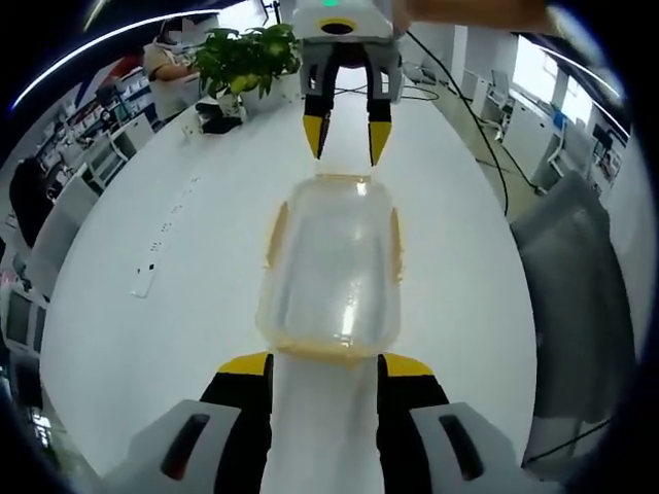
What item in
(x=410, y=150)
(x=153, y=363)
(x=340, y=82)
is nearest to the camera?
(x=153, y=363)

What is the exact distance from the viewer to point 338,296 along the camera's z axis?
0.234 meters

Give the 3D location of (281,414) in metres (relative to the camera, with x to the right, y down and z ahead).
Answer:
(-0.043, 0.156, 0.169)

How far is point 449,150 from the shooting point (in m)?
0.386

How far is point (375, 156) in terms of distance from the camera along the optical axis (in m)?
0.191

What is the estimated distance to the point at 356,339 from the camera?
0.209 metres

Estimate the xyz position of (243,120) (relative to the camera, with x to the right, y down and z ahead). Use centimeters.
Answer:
(-24.2, -39.8, 52.2)

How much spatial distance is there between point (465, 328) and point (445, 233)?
135 millimetres

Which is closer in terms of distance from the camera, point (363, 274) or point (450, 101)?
point (363, 274)

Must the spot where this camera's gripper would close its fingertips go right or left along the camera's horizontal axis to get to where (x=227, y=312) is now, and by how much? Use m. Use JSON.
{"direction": "left", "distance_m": 0.112}

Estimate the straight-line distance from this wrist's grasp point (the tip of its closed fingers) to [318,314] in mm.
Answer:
102

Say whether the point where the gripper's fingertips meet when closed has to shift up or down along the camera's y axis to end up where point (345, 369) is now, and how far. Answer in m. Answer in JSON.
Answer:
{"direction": "down", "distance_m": 0.062}

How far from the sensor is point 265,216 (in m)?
0.303

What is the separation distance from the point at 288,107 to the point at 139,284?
1.963 ft

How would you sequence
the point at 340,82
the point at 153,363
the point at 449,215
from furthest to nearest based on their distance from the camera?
the point at 340,82 → the point at 449,215 → the point at 153,363

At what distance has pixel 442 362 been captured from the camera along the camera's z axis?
7.33 inches

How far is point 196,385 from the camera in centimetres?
18.3

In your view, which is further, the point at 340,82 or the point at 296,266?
the point at 340,82

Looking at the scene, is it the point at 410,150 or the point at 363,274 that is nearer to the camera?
the point at 363,274

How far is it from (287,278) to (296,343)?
0.076 meters

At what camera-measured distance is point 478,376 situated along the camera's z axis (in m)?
0.170

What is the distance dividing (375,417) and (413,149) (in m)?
0.452

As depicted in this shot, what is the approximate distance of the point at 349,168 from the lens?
35.0 cm

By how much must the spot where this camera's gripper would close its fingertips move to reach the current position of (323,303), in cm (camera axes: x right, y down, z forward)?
(0.1, 0.1, 10.7)

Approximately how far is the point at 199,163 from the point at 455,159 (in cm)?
57.3

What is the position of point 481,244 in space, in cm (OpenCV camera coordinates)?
(22.7, -1.6, 25.8)

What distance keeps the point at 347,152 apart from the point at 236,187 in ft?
0.700
